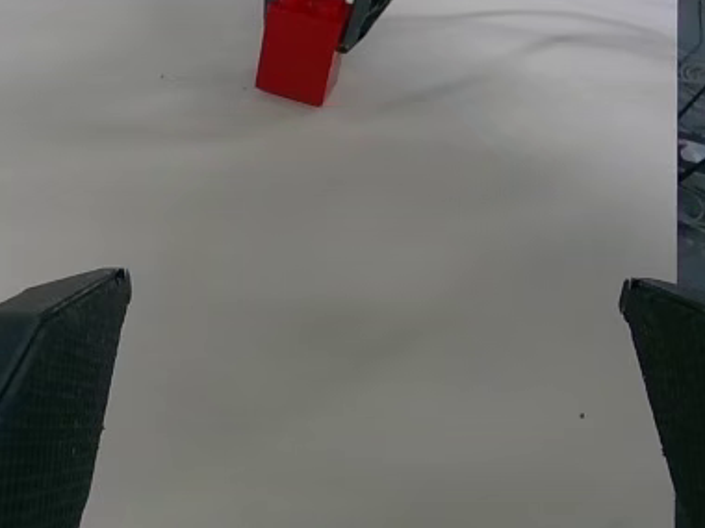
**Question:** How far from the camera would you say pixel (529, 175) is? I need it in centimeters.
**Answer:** 30.4 centimeters

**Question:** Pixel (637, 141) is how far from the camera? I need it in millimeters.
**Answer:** 342 millimeters

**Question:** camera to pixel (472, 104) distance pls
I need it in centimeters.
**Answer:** 34.2 centimeters

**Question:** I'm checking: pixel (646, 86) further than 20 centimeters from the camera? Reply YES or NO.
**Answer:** YES

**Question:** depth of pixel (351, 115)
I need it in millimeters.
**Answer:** 318 millimeters

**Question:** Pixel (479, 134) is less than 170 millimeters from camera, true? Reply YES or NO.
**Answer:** NO

